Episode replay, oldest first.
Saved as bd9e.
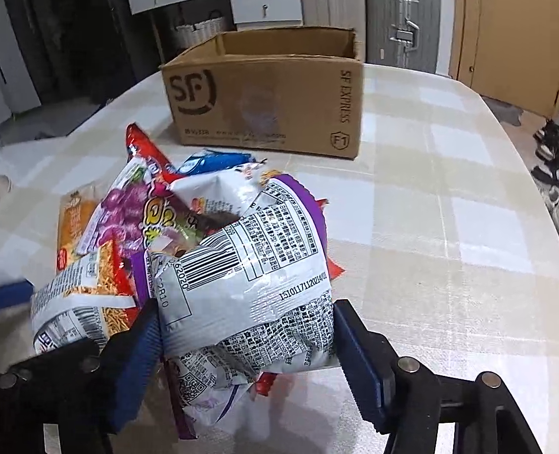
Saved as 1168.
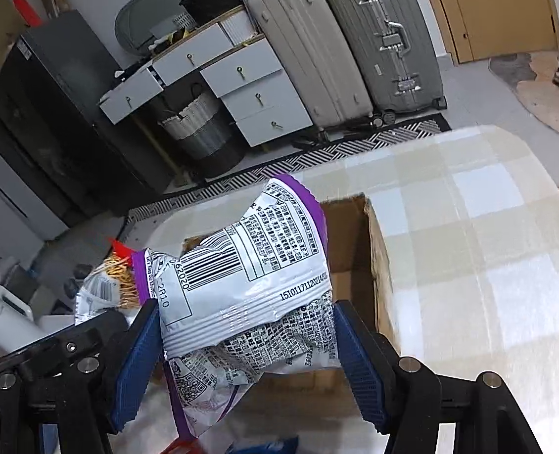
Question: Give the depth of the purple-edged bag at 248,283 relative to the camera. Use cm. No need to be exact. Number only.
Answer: 11

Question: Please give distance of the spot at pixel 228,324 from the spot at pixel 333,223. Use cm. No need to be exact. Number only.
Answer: 21

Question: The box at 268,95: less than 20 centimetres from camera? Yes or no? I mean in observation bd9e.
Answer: no

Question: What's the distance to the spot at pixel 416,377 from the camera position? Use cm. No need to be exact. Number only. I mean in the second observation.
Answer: 7

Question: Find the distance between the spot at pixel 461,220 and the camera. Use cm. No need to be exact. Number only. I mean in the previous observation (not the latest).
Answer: 25

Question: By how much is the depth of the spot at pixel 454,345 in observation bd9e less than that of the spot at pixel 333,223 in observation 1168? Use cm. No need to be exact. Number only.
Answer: 12

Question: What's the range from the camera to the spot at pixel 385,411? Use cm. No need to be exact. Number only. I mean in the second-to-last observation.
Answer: 6

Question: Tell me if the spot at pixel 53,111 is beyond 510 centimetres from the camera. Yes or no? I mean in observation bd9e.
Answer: no

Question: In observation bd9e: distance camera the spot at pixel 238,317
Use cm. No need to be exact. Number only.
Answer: 10

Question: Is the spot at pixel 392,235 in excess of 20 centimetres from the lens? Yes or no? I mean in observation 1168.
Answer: yes

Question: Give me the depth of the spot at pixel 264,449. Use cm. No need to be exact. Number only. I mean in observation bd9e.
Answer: 14

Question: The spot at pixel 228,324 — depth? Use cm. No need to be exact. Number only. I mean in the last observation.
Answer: 11

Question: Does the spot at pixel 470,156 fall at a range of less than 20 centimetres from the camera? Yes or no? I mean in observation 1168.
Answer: no

